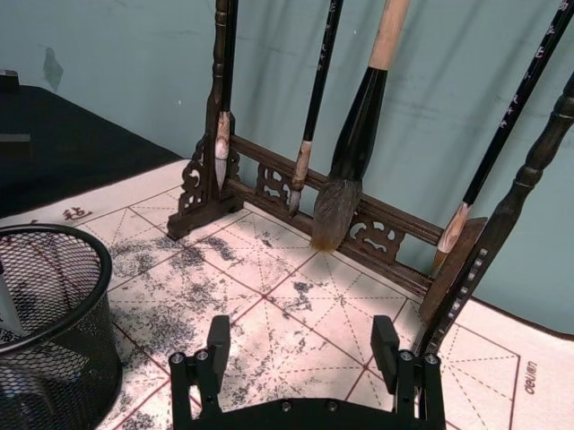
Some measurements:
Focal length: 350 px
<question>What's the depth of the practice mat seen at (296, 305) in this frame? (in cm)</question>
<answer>31.3 cm.</answer>
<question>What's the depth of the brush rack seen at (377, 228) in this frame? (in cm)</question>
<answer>27.9 cm.</answer>
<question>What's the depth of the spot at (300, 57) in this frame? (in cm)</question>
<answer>38.0 cm.</answer>
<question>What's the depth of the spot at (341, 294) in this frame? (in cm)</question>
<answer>33.4 cm.</answer>
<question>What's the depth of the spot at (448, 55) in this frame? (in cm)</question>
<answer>30.5 cm.</answer>
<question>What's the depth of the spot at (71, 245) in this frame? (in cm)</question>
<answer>21.0 cm.</answer>
